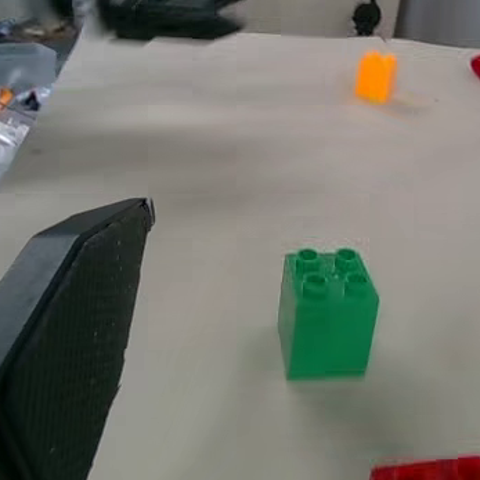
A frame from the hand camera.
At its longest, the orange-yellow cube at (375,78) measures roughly 4.9 centimetres.
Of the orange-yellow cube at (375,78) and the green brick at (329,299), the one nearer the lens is the green brick.
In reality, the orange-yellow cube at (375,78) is 3.4 centimetres wide.
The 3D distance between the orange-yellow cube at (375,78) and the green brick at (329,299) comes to 36.0 centimetres.
